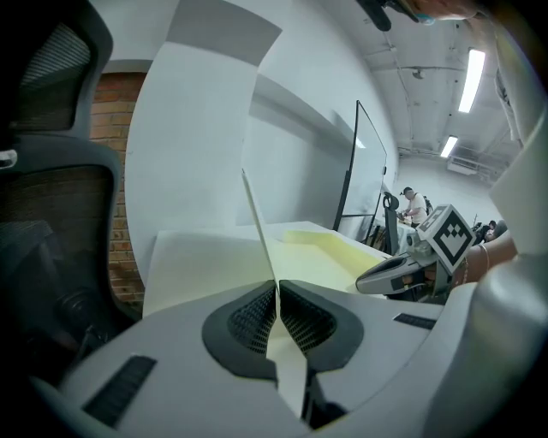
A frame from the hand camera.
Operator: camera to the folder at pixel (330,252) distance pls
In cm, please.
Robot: 42.5 cm, roughly.
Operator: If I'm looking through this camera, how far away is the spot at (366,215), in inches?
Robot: Maybe 49.5 in.
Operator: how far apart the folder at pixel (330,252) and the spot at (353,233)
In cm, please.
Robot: Approximately 194.9 cm.
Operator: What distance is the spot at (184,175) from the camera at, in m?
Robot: It's roughly 0.369 m from the lens.
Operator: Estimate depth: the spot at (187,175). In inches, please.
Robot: 14.7 in, roughly.
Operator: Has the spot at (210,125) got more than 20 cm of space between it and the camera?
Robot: yep
